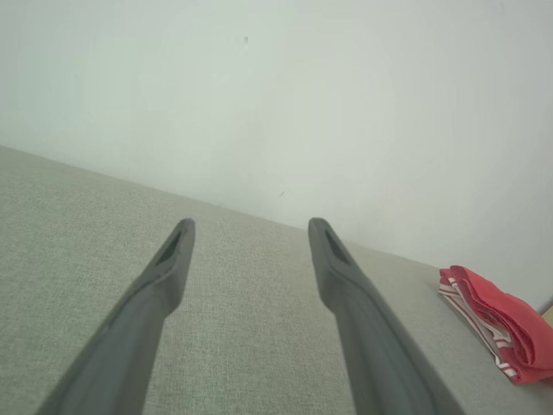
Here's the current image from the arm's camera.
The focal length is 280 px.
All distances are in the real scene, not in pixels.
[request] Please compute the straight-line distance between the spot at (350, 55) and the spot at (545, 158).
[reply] 638 mm
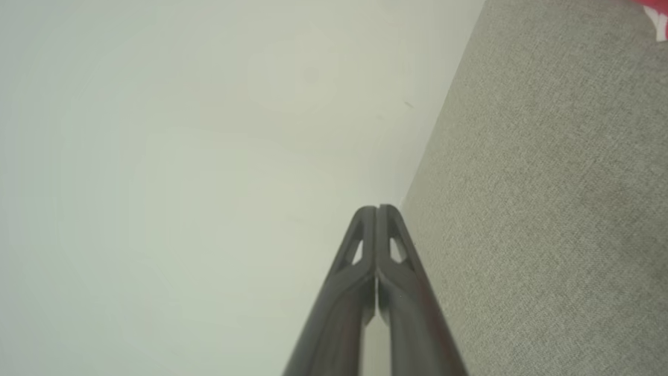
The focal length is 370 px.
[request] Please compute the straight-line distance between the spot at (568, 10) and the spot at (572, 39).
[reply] 26 mm
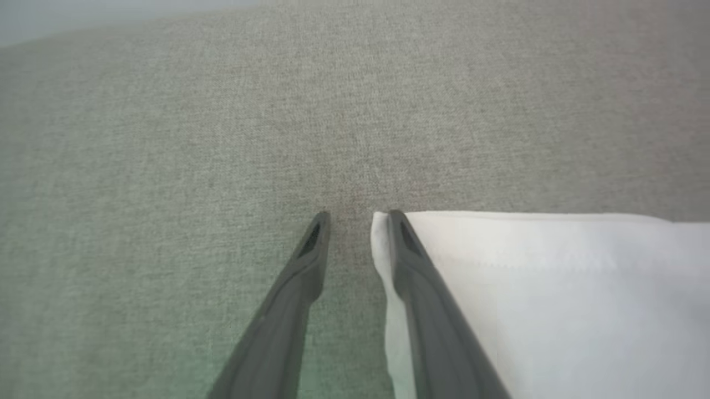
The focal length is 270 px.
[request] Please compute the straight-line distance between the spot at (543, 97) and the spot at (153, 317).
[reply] 171 mm
